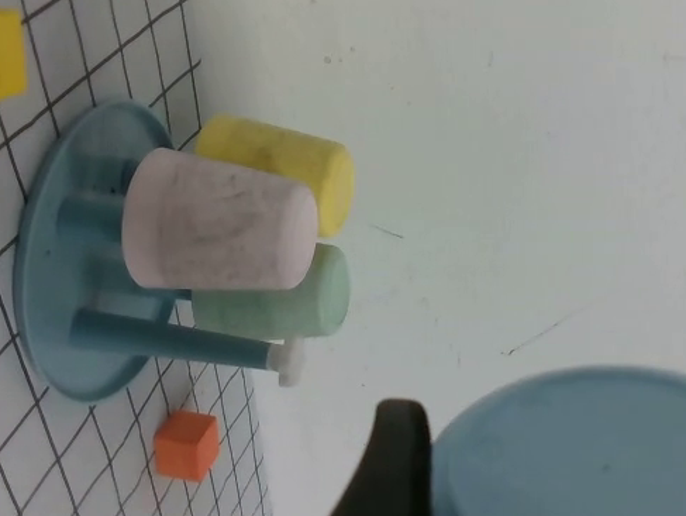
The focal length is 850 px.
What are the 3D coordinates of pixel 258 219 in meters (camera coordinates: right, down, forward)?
(-0.044, -0.020, 0.452)

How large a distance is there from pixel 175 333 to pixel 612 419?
0.45 meters

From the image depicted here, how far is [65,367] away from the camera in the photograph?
1.770 feet

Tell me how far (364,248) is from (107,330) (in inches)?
10.30

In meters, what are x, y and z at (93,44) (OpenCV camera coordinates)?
(-0.153, -0.132, 0.536)

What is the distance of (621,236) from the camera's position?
2.150 ft

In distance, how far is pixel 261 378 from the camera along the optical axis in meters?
0.86

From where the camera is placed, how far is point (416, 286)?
2.434ft

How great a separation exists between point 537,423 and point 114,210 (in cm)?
43.6

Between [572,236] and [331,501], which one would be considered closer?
[572,236]

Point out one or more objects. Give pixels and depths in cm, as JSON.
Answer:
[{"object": "yellow cup", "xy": [292, 165], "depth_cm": 52.5}, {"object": "white speckled cup", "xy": [220, 222], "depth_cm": 45.4}, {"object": "orange cube", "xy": [186, 444], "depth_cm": 67.3}, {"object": "mint-green cup", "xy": [292, 299], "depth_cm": 53.2}, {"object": "white knob", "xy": [292, 363], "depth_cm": 50.8}]

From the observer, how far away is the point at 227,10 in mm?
646

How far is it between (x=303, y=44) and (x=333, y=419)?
0.40 metres

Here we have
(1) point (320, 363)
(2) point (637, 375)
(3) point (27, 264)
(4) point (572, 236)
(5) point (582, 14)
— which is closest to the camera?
(2) point (637, 375)

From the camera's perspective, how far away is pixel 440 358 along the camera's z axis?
0.78 metres

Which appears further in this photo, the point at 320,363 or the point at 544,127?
the point at 320,363

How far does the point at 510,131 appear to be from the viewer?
24.91 inches

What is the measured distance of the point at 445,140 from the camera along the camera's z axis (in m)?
0.65
